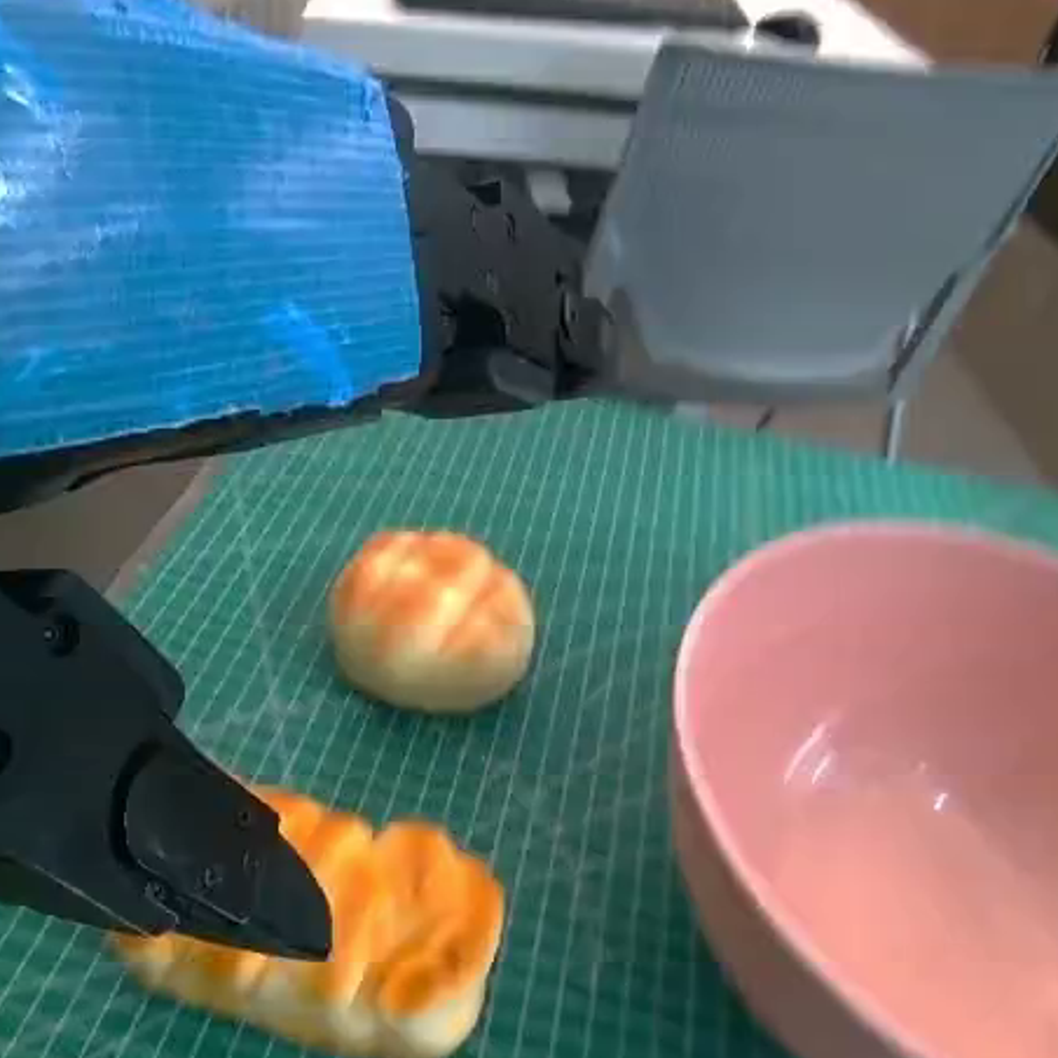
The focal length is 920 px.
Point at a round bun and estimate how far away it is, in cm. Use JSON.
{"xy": [431, 616], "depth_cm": 32.5}
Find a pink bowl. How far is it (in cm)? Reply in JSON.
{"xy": [942, 797], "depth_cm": 32.0}
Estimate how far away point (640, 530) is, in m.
0.444
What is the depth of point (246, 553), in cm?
40.6
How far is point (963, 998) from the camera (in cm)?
27.1
